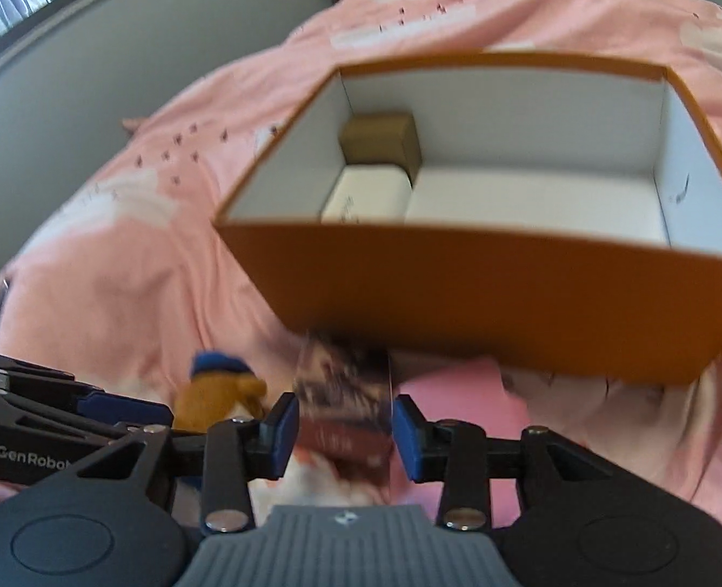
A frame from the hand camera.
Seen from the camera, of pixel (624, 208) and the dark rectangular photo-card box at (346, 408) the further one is pixel (624, 208).
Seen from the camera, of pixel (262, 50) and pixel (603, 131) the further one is pixel (262, 50).
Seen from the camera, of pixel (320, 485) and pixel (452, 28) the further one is pixel (452, 28).
